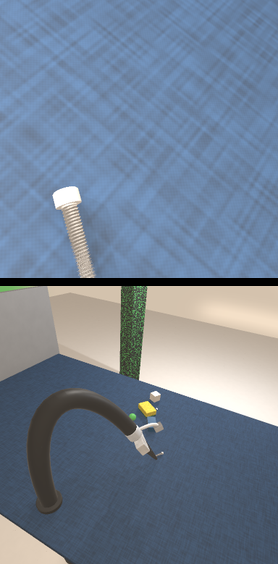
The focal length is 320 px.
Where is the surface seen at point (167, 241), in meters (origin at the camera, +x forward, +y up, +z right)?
(0.161, -0.052, 0.014)

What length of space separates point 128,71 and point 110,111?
32mm

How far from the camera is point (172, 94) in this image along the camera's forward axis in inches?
7.83

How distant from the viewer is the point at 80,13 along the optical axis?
20.6cm

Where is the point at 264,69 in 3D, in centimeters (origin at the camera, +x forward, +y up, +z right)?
(22.9, 4.9, 8.8)

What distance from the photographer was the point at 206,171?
0.602 feet

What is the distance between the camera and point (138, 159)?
0.573 ft

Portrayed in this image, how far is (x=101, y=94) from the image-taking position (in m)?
0.185

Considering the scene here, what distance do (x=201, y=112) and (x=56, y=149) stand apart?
92 mm

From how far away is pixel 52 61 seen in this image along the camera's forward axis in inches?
7.30

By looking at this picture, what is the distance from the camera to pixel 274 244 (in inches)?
6.93

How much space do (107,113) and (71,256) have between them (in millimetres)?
79

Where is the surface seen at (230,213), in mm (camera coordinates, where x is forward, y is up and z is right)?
(177, -41, 50)

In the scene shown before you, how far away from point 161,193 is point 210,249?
0.037 m

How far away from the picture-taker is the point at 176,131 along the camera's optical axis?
0.619 feet

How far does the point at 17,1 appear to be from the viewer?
0.196 meters

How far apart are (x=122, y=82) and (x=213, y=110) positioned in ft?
0.197

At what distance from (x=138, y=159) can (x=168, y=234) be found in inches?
1.66
